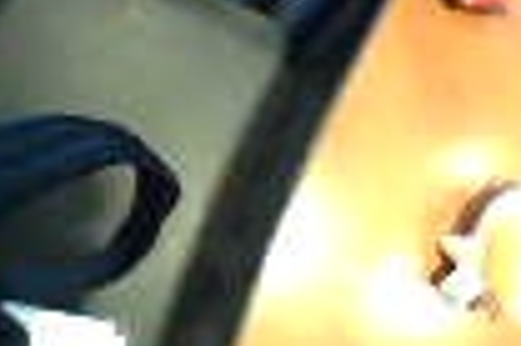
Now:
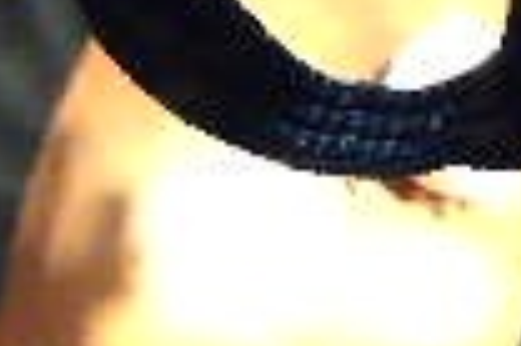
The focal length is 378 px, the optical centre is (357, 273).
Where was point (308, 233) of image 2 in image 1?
[398, 343]
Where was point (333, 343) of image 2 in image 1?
out of view
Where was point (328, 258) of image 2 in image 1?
out of view
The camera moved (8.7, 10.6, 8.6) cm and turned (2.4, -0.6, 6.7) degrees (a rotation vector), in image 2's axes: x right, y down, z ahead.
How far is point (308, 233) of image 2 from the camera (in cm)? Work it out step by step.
Match in image 1: (398, 343)
Lens distortion: small
With the camera's turn undone = (398, 343) rotated by (-2.4, 0.6, -6.7) degrees = (411, 354)
Shift in y = 354 - 233 = 121 px
Pixels from centre = 354 - 273 = 81 px
Depth = (focal length * move down - pixels from centre * move ahead) / shift = (378 * 10.6 - 81 * 8.6) / 121 = (4006.8 - 696.6) / 121 = 3310.2 / 121 = 27.4 cm
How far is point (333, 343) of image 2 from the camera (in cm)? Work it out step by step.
Match in image 1: out of view, so can't triangulate
Estimated depth: about 28.2 cm
